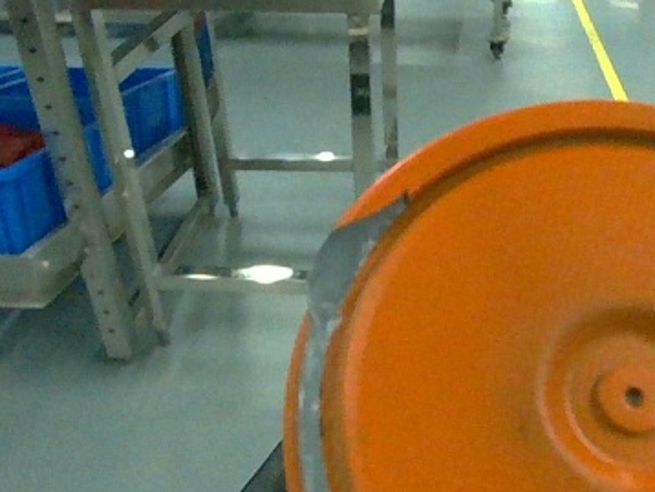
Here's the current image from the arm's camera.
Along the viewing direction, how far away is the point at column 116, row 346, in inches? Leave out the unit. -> 64.1
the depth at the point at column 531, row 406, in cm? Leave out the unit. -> 8.1
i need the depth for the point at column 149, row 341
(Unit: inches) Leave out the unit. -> 68.1
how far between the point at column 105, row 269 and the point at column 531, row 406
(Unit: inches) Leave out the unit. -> 59.7
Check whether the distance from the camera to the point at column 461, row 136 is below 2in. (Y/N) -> N
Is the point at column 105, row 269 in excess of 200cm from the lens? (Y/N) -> N
